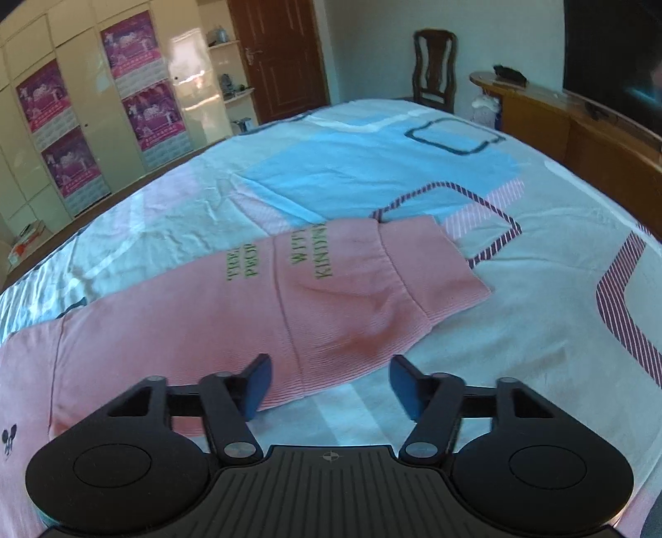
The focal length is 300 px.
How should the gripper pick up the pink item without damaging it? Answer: Gently pinch a fabric fold and lift slowly.
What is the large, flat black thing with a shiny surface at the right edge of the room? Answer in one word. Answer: Television
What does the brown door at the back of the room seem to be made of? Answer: It seems to be made of wood.
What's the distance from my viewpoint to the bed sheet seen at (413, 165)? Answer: about 0.312 metres
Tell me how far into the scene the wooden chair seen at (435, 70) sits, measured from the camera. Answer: about 1.652 metres
